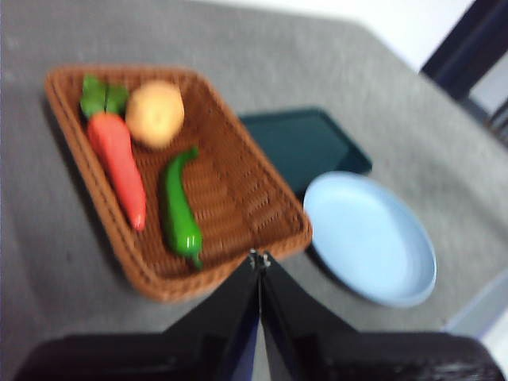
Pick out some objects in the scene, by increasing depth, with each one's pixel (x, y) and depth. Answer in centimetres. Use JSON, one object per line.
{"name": "green chili pepper", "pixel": [182, 233], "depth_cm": 33.6}
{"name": "red chili pepper", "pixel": [108, 134], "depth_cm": 37.2}
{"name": "yellow round fruit", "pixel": [155, 113], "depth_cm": 39.4}
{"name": "brown tray", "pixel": [240, 202], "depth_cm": 43.3}
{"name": "light blue plate", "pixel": [363, 234], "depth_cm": 49.4}
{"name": "dark green tray", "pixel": [303, 144], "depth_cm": 56.9}

